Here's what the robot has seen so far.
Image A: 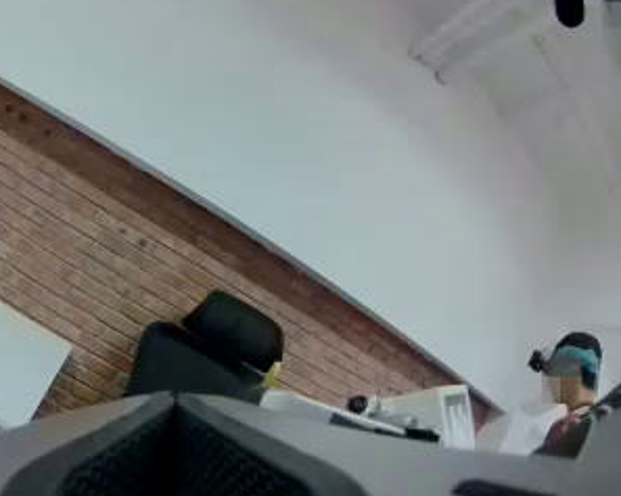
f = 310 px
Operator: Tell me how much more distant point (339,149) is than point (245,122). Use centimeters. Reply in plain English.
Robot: In this image, point (339,149) is behind point (245,122) by roughly 23.0 centimeters.
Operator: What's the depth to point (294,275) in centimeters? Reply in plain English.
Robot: The distance from the camera to point (294,275) is 136.1 centimeters.
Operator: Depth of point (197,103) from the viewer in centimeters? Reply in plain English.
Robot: The depth of point (197,103) is 102.7 centimeters.
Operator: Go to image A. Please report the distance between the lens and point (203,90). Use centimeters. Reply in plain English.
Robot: From the lens, point (203,90) is about 104.4 centimeters away.
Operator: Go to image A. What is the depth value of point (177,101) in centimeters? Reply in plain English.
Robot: Measured from the camera, point (177,101) is 98.4 centimeters away.
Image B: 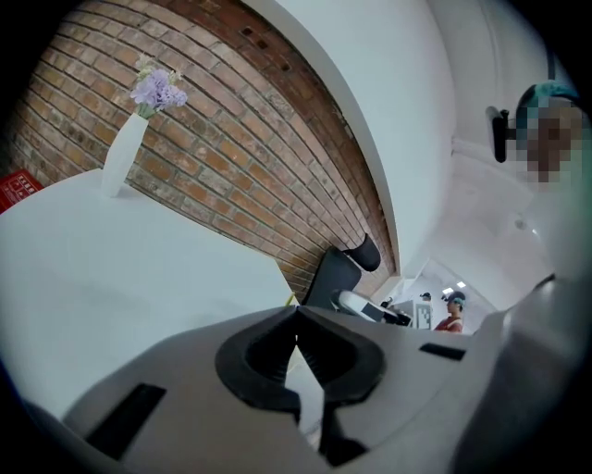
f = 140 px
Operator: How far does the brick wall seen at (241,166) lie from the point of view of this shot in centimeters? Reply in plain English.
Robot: The distance between the lens and the brick wall seen at (241,166) is 44.0 centimeters.
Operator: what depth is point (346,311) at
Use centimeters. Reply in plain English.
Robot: From the lens, point (346,311) is about 20.1 centimeters away.
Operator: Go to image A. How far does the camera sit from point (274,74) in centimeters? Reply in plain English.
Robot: Point (274,74) is at a depth of 121.8 centimeters.
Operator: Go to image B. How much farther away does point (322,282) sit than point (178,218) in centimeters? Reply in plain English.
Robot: Taking point (178,218) as the reference, point (322,282) is farther away by 39.7 centimeters.
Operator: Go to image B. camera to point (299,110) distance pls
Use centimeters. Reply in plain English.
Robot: From the look of it, point (299,110) is 41.4 centimeters from the camera.
